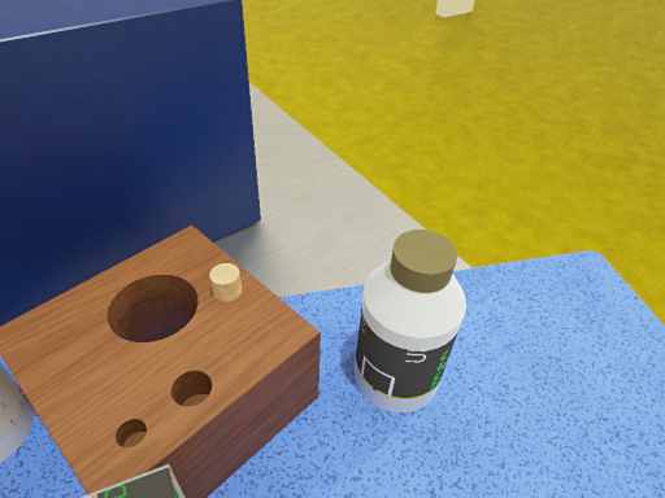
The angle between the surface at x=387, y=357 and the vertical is 0 deg.
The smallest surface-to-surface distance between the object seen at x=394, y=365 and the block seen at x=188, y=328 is 2.5 cm.
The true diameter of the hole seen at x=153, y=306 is 4.5 cm.
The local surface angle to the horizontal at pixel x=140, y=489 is 0 deg.
